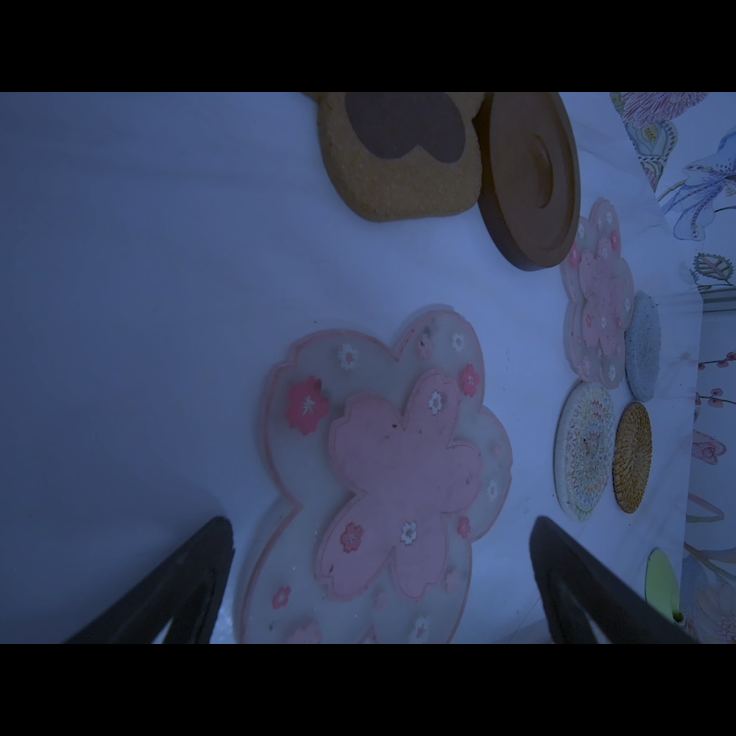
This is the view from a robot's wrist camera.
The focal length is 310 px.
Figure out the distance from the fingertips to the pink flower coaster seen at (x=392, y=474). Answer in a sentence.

The pink flower coaster seen at (x=392, y=474) lies roughly 43 mm from the fingertips.

